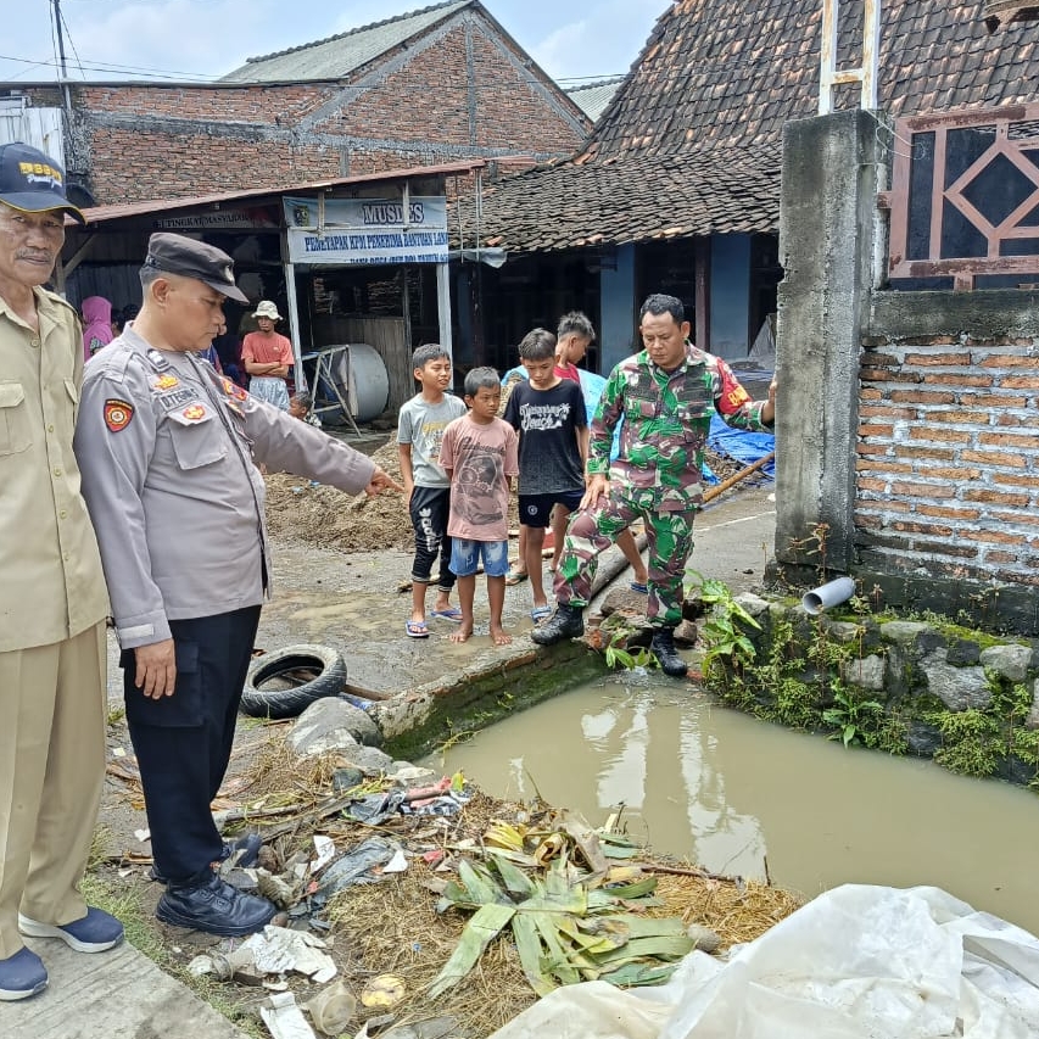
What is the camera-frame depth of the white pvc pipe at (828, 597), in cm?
491.0
